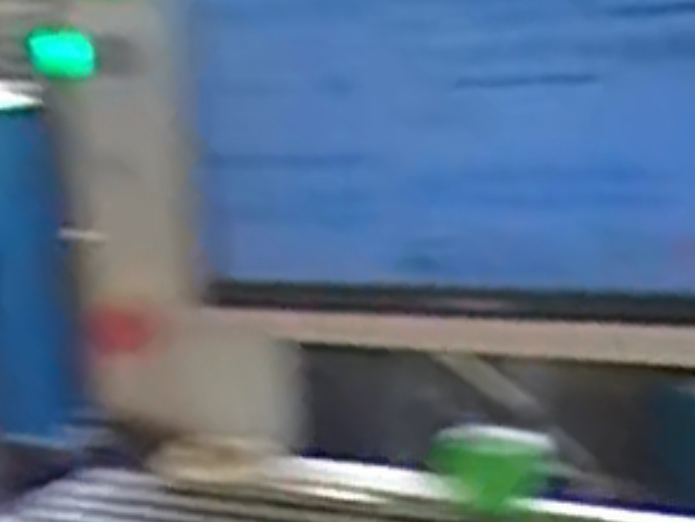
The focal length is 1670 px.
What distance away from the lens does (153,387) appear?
1.287 meters

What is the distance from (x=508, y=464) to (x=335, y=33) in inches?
12.40

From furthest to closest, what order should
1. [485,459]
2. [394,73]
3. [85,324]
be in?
[85,324] > [394,73] > [485,459]

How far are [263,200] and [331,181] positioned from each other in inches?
2.01

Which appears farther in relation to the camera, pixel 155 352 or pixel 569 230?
pixel 155 352

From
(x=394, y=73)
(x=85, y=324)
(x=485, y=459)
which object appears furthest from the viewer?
(x=85, y=324)

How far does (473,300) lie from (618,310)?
3.81 inches

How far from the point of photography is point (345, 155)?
3.704 feet

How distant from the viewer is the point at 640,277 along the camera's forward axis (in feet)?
3.510

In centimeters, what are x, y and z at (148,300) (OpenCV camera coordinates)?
(-15.2, 3.0, 126.6)

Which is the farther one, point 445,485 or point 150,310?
point 150,310

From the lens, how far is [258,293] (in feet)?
3.782

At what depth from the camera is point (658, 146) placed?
1.053 metres

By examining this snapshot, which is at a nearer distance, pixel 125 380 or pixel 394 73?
pixel 394 73

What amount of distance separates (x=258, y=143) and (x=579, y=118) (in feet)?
0.731

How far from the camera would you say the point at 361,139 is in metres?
1.118

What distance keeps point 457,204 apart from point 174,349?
29.6cm

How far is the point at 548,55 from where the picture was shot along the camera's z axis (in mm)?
1078

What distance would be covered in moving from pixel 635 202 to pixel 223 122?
0.949 ft

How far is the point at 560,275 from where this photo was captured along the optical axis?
1.079 meters

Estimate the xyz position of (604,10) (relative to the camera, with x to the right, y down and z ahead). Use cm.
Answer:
(16.2, -15.8, 106.5)

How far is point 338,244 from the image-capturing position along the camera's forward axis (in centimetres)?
111.6

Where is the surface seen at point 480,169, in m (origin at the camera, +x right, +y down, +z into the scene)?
(0.087, -0.060, 1.098)
